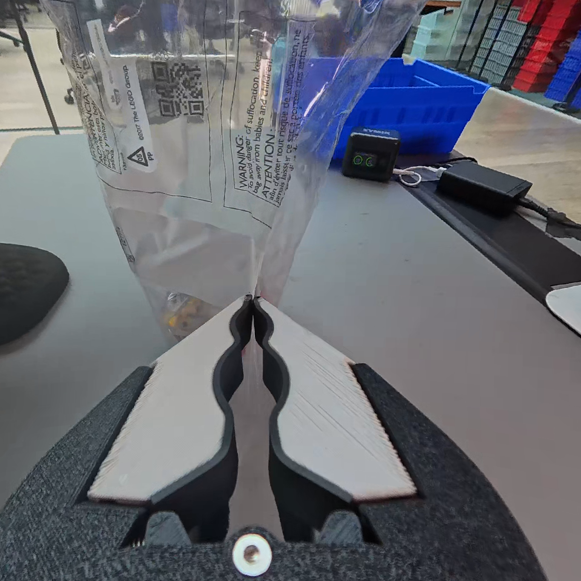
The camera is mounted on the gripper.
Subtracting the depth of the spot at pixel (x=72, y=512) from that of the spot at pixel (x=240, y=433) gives 171 millimetres.
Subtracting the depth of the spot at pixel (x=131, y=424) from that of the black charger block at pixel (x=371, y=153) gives 473 millimetres.
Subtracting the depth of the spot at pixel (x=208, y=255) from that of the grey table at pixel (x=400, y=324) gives 179 millimetres.
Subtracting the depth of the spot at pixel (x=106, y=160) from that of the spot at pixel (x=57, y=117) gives 2520 millimetres.
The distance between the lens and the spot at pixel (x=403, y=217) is 486 millimetres.
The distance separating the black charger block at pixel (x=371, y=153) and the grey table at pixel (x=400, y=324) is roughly 314 millimetres.
